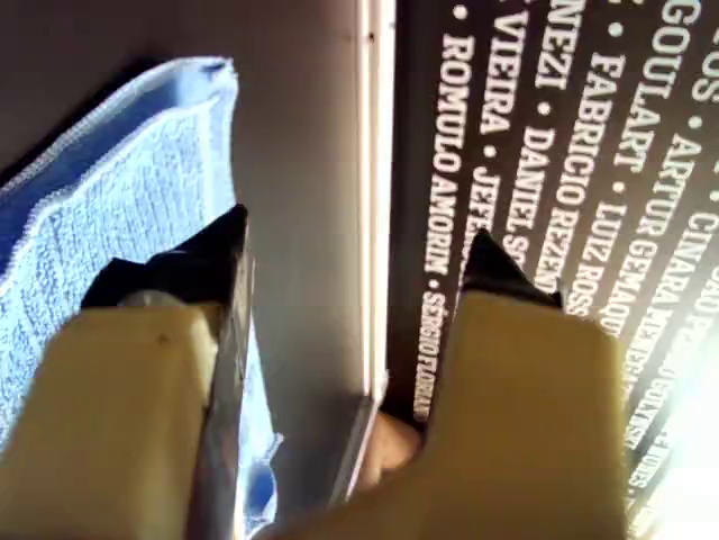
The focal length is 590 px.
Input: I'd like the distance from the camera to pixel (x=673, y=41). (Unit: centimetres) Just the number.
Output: 48.3
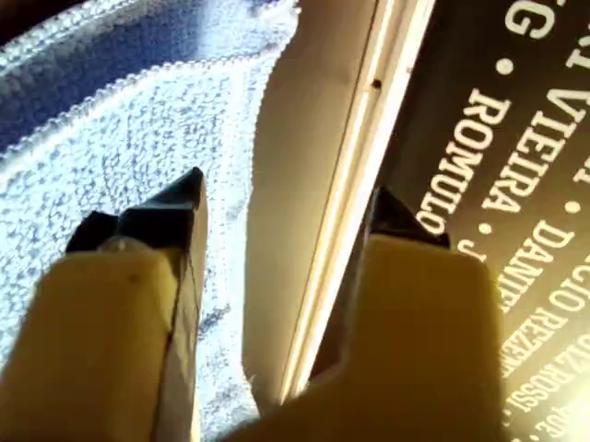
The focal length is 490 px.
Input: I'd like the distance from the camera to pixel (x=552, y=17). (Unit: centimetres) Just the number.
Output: 27.7
